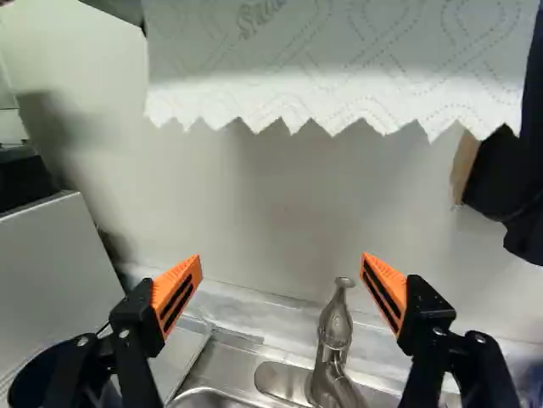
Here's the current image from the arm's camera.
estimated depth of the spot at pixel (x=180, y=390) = 36 cm
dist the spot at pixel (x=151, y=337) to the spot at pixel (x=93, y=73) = 46 cm
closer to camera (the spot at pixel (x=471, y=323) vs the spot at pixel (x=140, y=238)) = the spot at pixel (x=471, y=323)
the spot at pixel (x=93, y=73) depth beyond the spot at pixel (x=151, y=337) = 23 cm
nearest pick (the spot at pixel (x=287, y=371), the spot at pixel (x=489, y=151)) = the spot at pixel (x=489, y=151)
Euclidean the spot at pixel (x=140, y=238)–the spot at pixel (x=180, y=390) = 33 cm
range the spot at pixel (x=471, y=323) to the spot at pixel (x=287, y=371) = 34 cm
